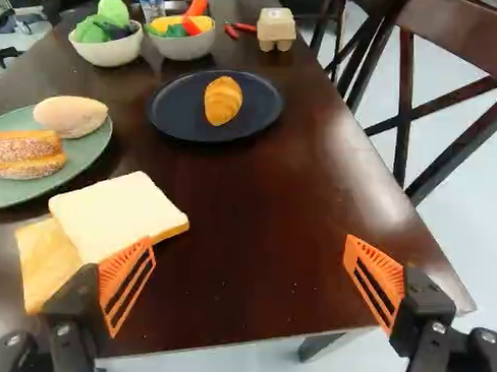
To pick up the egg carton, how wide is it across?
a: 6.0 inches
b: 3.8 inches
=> b
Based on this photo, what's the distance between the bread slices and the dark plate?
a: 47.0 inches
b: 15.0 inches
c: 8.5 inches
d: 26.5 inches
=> c
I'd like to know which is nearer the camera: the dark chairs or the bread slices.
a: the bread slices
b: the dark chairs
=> a
